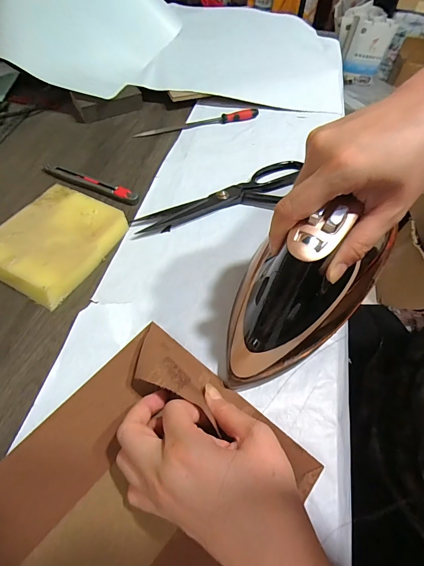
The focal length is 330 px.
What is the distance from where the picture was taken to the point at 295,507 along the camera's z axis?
184 mm

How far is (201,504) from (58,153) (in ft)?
1.473

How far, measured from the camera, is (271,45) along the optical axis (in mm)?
625

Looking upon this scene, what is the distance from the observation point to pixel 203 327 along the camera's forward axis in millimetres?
315

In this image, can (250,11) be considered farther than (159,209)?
Yes

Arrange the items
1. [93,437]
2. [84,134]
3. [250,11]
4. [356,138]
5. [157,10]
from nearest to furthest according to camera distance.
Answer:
[356,138], [93,437], [84,134], [157,10], [250,11]

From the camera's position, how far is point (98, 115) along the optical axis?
0.496m

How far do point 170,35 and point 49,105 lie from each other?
275mm

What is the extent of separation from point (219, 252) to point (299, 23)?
26.69 inches

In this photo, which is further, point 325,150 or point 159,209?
point 159,209

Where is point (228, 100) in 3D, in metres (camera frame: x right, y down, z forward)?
(0.027, -0.298, 0.533)

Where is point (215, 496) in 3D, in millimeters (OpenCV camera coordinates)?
(2, 120, 183)

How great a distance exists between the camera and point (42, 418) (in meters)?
0.260

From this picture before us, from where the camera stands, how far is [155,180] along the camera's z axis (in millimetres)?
428

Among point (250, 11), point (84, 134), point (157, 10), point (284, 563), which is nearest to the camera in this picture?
point (284, 563)

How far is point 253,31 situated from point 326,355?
0.664 meters

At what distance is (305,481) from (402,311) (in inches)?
12.46

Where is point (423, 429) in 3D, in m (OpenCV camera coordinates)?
(0.187, 0.129, 0.288)

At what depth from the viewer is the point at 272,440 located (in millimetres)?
211

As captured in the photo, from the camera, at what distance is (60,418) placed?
260 millimetres

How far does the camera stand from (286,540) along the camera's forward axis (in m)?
0.171

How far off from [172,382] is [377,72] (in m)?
2.482

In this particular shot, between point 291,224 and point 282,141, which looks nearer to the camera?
point 291,224
